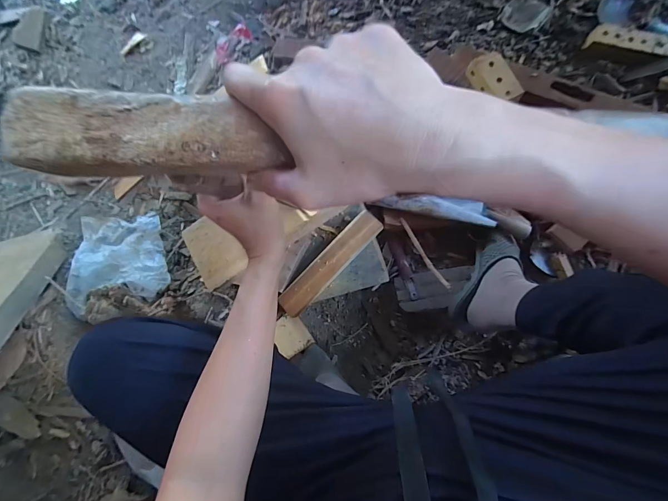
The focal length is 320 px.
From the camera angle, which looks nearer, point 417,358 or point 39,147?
point 39,147

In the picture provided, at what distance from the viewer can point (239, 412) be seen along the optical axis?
290 mm

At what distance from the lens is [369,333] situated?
0.65 m

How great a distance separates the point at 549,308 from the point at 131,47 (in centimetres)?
112.5

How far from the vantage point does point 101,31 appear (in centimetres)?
88.5

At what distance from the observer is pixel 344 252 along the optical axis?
0.53 metres

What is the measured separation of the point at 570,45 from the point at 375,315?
0.70 metres

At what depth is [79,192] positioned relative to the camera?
78.2cm

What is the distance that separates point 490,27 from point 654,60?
310mm

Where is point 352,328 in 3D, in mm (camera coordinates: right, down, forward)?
(39, 159, 653)

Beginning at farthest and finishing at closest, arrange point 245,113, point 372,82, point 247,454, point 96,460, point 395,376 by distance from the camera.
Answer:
point 96,460 > point 395,376 > point 247,454 > point 245,113 > point 372,82

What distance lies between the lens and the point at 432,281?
0.62 m

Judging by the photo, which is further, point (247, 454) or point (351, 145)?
point (247, 454)

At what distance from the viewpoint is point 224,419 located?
282mm

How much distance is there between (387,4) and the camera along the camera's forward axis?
75.9 centimetres

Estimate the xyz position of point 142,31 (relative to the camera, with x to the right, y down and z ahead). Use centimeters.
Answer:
(-53.0, -60.7, 88.1)

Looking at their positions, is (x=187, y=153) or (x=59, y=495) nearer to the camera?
(x=187, y=153)

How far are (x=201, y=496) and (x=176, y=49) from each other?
97.5 centimetres

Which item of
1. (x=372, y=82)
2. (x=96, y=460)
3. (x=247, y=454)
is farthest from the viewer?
(x=96, y=460)

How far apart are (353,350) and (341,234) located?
0.845 feet

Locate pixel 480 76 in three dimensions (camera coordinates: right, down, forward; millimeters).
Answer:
(277, -327, 606)

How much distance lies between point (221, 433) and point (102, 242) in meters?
0.65

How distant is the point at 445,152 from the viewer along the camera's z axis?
139 mm
